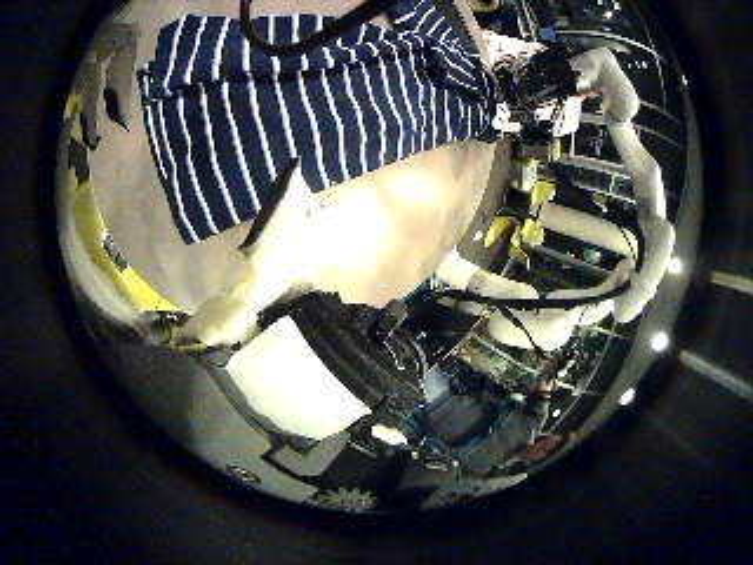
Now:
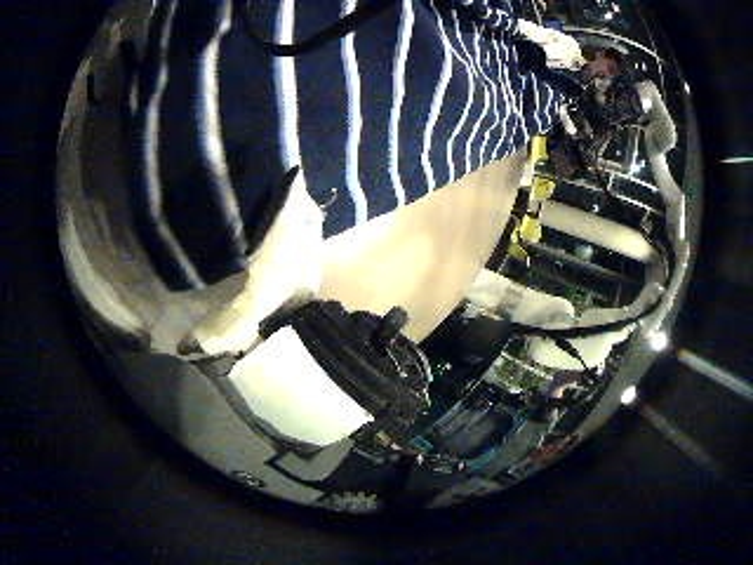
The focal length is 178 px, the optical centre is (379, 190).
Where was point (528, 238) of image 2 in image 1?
[529, 241]
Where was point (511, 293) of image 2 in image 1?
[479, 277]
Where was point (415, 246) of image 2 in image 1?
[374, 221]
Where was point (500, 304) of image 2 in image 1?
[467, 287]
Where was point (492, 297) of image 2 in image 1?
[459, 280]
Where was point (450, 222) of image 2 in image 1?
[399, 210]
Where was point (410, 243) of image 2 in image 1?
[370, 219]
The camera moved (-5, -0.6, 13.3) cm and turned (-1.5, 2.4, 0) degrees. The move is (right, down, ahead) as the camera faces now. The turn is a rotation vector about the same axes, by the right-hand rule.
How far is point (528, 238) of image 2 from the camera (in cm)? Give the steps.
In image 1: (529, 241)
Lens distortion: too large to triangulate
Estimated depth: about 262.7 cm
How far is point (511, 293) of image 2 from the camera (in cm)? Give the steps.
In image 1: (479, 277)
Lens distortion: too large to triangulate
Estimated depth: about 31.1 cm
